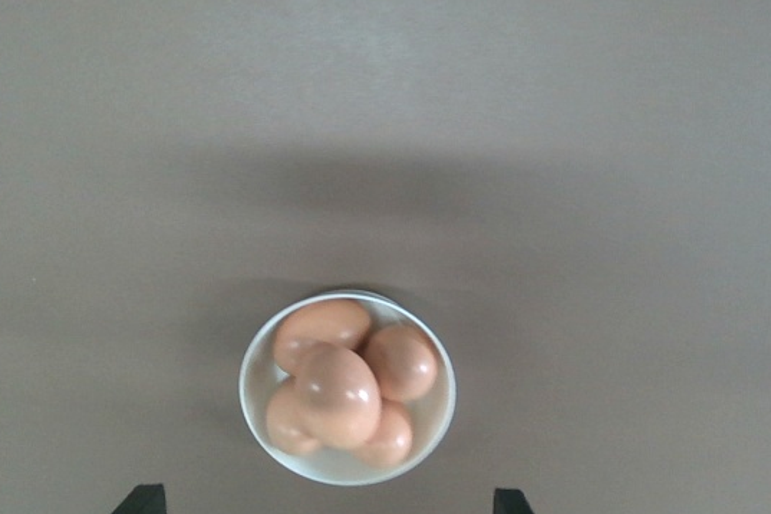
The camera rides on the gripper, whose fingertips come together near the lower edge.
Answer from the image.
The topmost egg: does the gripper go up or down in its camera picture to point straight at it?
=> That's a move up.
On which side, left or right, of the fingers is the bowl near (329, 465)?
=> Left!
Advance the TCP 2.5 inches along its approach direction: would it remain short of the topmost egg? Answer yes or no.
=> Yes
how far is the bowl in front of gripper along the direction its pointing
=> Something like 6.5 inches.
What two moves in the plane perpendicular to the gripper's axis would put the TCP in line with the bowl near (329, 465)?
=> Shift 0.5 inches to the left and 2.4 inches down.
